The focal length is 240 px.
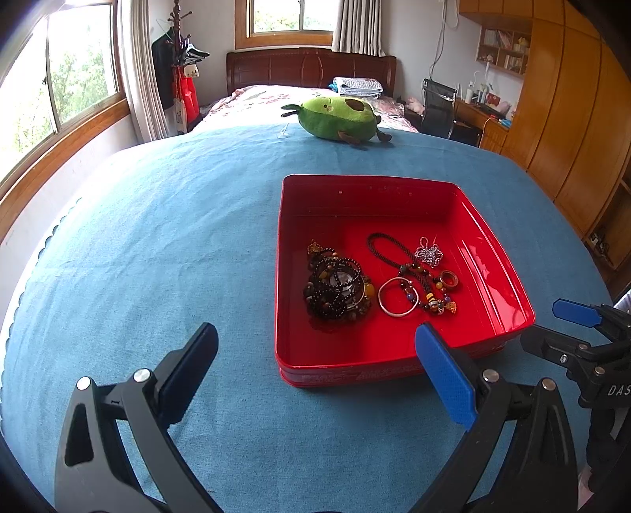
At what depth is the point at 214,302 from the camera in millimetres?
243

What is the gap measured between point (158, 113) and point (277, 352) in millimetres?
2126

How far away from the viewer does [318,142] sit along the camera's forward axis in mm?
504

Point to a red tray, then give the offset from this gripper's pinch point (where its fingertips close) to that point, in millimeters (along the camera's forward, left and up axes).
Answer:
(493, 253), offset (107, -216, 42)

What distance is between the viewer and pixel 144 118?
122.7 centimetres

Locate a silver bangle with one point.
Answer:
(396, 302)

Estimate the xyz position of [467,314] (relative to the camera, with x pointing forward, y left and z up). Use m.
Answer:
(0.244, -0.181, -0.066)

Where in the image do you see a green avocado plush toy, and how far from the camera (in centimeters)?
[335,118], 46.6 centimeters

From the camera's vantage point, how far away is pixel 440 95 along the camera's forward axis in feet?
5.159

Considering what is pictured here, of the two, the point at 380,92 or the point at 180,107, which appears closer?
the point at 180,107

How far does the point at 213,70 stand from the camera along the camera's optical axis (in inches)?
71.88

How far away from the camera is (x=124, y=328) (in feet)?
0.684

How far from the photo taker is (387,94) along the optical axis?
215.9 cm

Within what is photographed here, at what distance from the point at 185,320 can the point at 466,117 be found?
2.834 m

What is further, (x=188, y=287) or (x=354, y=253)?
(x=354, y=253)

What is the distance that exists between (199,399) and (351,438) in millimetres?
139

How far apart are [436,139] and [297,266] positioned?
2.059 ft

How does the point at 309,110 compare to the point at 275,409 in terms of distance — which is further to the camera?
the point at 309,110

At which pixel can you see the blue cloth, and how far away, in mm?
(158, 245), 293 mm

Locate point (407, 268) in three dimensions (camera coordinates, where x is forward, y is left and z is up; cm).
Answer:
(28.0, -11.1, -1.1)

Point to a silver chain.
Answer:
(429, 253)

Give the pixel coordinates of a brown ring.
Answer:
(448, 279)

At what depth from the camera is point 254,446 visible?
0.155m
